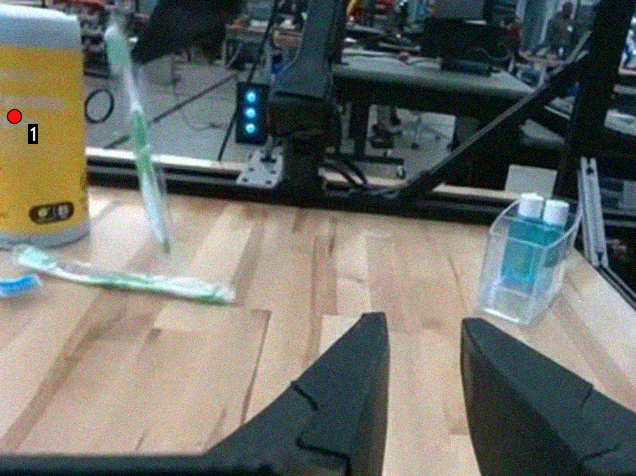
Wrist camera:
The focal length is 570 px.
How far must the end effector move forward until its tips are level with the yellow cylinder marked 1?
approximately 340 millimeters
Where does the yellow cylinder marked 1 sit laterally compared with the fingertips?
289 millimeters to the left
